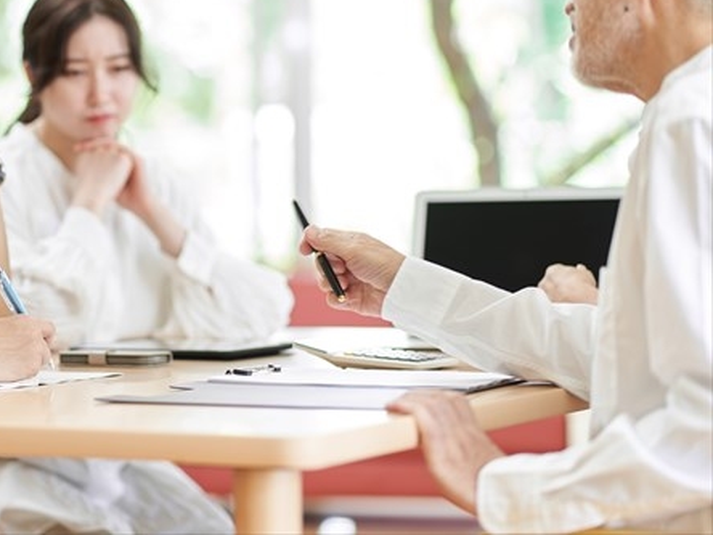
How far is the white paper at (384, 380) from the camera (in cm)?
377.0
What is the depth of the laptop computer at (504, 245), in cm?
447.5
